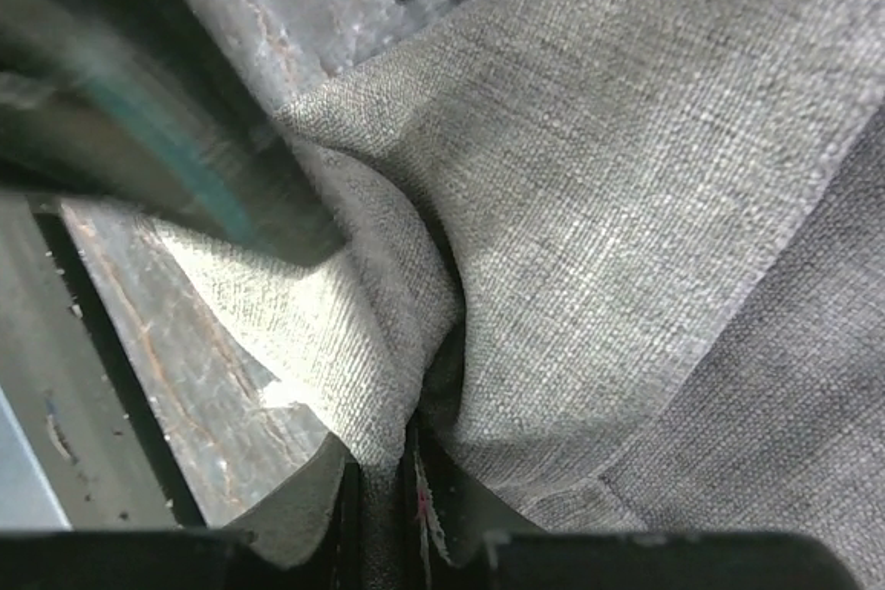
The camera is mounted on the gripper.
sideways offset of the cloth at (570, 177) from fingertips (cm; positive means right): 3.4
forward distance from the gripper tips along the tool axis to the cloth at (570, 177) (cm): 1.1
